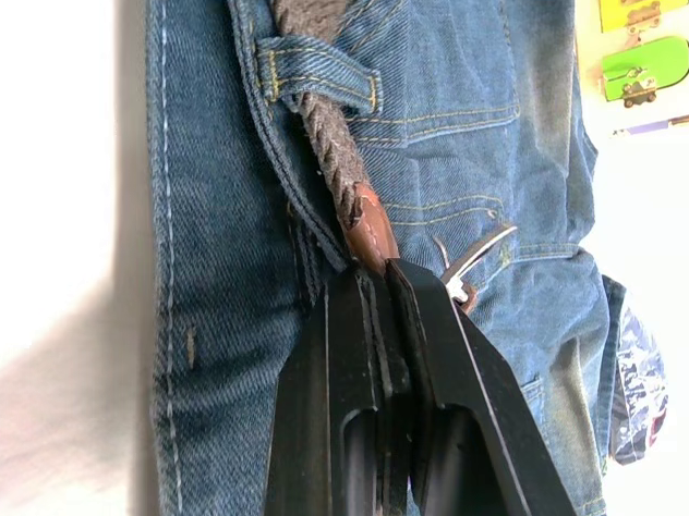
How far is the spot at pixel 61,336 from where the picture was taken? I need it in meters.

around 0.08 m

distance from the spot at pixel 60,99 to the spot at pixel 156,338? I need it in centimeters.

around 5 cm

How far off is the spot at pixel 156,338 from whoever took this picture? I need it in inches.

around 4 in

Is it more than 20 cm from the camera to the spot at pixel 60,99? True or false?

false

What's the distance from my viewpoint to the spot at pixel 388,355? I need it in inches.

around 3 in

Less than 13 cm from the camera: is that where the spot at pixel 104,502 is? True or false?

true

